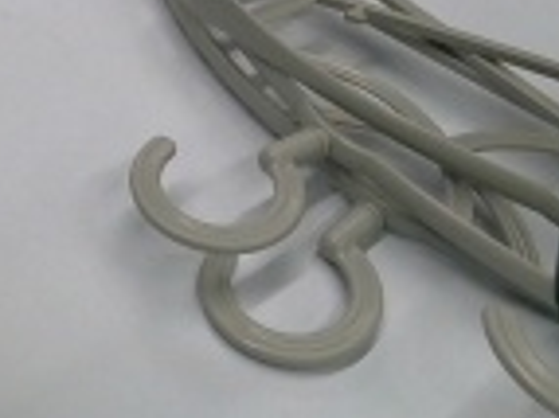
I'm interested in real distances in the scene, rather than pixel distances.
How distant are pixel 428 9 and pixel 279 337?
237 millimetres

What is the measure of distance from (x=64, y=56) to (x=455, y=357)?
21.3 cm

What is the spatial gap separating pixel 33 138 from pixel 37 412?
128 mm

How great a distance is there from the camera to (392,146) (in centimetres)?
38.2

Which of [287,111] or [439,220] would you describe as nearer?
[439,220]

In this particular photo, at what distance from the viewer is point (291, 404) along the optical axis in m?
0.289

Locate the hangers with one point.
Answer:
(361,99)

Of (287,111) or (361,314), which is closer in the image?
(361,314)

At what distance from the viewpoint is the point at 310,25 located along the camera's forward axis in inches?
17.38

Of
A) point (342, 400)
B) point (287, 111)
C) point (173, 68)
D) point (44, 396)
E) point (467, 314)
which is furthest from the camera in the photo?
point (173, 68)

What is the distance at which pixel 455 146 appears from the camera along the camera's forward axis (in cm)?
35.5

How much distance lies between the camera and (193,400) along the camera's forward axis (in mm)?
282

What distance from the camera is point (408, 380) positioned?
0.305m

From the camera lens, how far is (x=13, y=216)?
31.8 cm

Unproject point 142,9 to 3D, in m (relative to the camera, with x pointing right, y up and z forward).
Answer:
(-0.070, 0.102, 0.426)

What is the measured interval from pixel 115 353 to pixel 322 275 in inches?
3.31

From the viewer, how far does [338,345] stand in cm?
30.5

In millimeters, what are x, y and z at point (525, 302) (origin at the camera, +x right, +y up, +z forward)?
(86, -32, 337)
